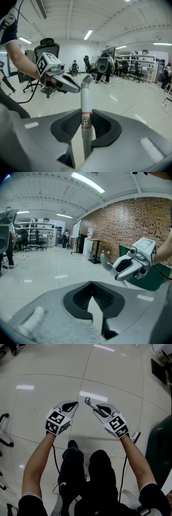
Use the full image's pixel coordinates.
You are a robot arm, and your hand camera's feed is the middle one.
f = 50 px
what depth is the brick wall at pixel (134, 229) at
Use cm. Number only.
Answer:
91.9
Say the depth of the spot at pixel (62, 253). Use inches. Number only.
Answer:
87.0
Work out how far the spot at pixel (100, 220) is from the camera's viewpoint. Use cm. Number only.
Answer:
188.5
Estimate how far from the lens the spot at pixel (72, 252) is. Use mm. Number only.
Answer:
2533
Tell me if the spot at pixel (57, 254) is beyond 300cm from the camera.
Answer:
no
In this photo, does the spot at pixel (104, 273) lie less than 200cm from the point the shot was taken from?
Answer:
yes
